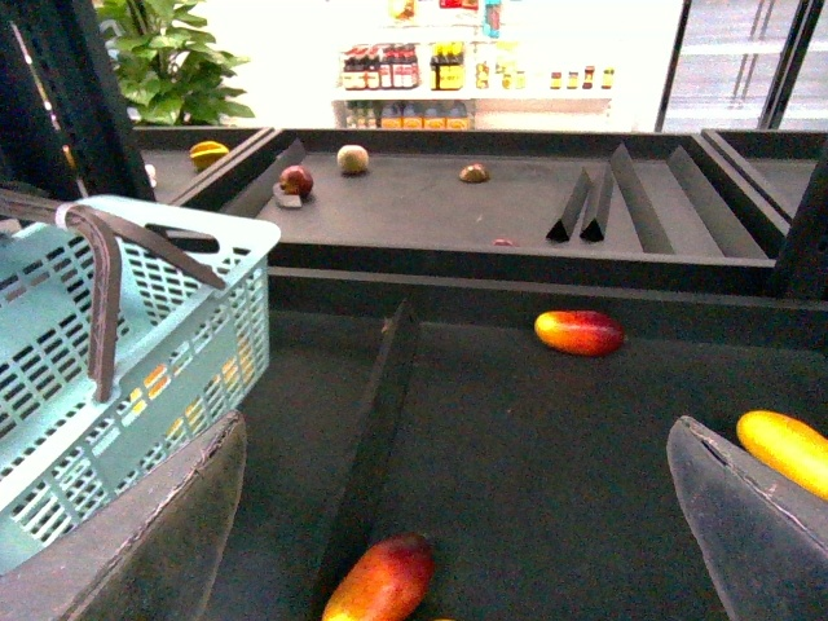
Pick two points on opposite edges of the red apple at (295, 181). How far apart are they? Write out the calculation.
Real size ≈ 7.9 cm
Edges: (280, 181), (312, 181)
Apparent size = 312 - 280 = 32 px
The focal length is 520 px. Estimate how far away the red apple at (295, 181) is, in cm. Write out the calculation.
Distance = focal length * real size / apparent size = 520 * 7.9 / 32 = 128.4 cm
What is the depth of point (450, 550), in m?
0.509
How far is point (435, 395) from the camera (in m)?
0.696
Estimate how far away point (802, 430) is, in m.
0.561
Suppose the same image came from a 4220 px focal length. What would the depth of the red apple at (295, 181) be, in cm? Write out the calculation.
Distance = focal length * real size / apparent size = 4220 * 7.9 / 32 = 1041.8 cm
